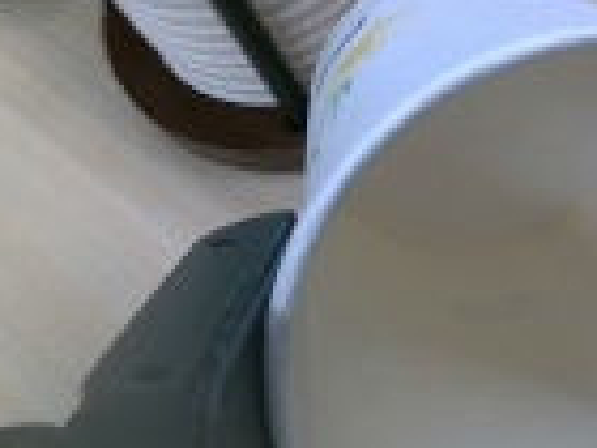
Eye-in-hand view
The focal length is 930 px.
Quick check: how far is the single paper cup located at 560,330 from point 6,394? 14.0 cm
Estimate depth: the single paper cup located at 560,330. 13.2 cm
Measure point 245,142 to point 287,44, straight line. 2.9 cm
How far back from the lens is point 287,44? 19.6 cm
